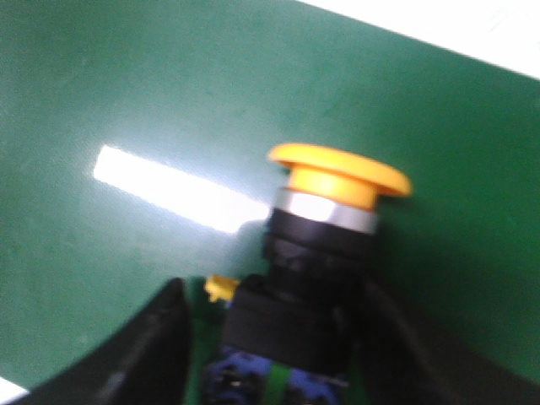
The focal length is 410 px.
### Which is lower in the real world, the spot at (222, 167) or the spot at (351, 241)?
the spot at (222, 167)

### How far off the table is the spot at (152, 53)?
0.0 cm

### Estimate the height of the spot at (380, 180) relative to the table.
3.2 cm

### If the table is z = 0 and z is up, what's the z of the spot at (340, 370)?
2.9 cm

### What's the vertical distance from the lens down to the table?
13.3 cm

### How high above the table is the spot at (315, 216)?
3.4 cm

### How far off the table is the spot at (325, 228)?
3.4 cm

